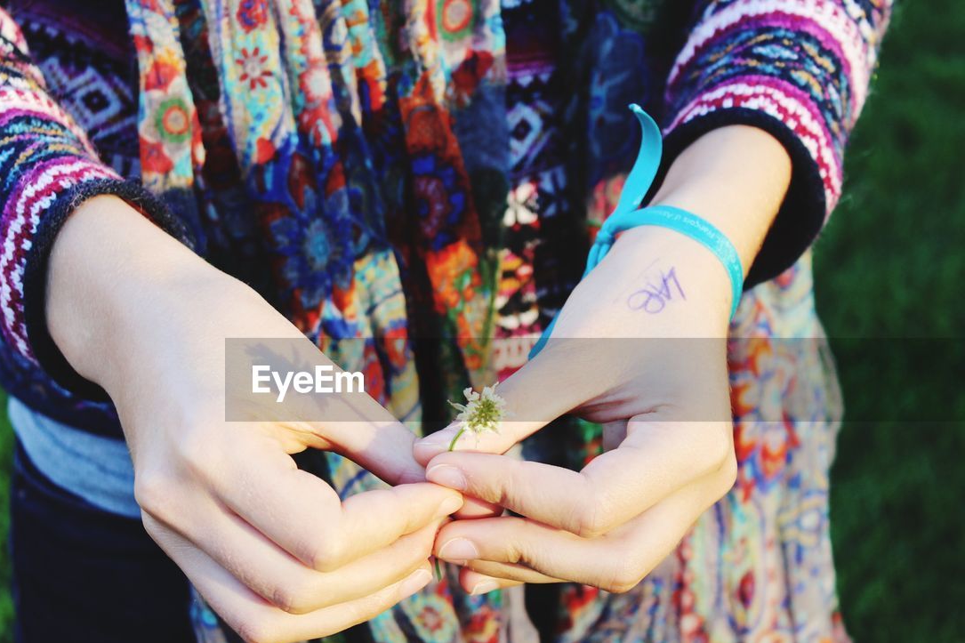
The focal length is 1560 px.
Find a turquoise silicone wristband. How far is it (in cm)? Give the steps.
Position in the image: (655, 219)
Edge pixels: (537, 353), (651, 116)
Size in pixels = sqrt((651 - 537)^2 + (353 - 116)^2) = 263 px
Actual size ≈ 9.2 cm
Depth = focal length * actual size / size in pixels = 1560 * 9.2 / 263 = 54.6 cm
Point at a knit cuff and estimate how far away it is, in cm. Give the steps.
Position in the image: (40, 270)
Edge pixels: (40, 364), (110, 177)
Size in pixels = sqrt((110 - 40)^2 + (364 - 177)^2) = 200 px
Actual size ≈ 6.5 cm
Depth = focal length * actual size / size in pixels = 1560 * 6.5 / 200 = 50.7 cm
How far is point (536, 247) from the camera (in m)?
0.62
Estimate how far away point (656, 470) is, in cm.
50.3
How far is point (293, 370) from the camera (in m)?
0.50
